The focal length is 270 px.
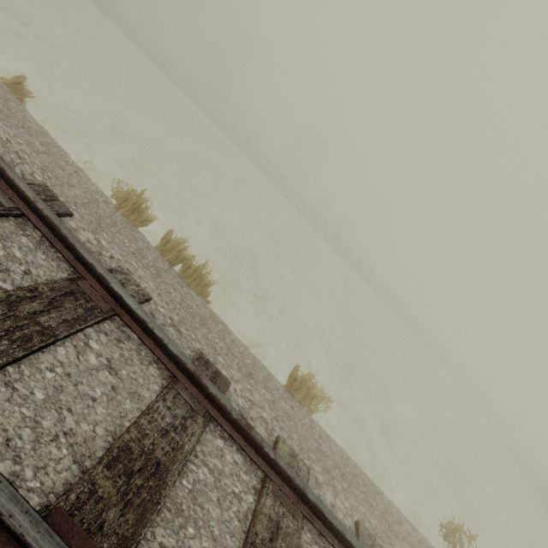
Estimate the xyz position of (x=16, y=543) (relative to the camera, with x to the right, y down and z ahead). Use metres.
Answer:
(-1.30, 1.37, 1.39)

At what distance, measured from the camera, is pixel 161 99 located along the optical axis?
18.9 meters

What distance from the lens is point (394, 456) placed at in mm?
8234

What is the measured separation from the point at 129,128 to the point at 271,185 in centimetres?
1981

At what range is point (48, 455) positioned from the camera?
1.76 meters

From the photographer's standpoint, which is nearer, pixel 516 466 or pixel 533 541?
pixel 533 541

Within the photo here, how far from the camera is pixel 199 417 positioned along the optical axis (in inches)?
106

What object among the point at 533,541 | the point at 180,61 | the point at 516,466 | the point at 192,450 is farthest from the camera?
the point at 180,61

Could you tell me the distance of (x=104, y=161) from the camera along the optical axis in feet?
25.0

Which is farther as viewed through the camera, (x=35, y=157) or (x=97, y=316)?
(x=35, y=157)

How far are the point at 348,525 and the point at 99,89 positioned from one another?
15787mm

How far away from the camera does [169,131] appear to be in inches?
593

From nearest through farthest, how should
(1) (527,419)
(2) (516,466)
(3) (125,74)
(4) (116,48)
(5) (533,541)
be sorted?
(5) (533,541) < (3) (125,74) < (4) (116,48) < (2) (516,466) < (1) (527,419)

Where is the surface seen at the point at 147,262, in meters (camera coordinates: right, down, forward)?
(-1.88, -0.17, 4.09)

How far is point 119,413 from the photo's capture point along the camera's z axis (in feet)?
7.37

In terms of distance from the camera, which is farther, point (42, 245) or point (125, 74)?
point (125, 74)

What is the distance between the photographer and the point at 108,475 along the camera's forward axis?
1.87m

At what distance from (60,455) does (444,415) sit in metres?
19.4

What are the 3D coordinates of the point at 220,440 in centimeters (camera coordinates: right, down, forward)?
(-54, 167, 275)

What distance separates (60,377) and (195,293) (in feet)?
8.21

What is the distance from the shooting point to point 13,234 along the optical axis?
2639 mm
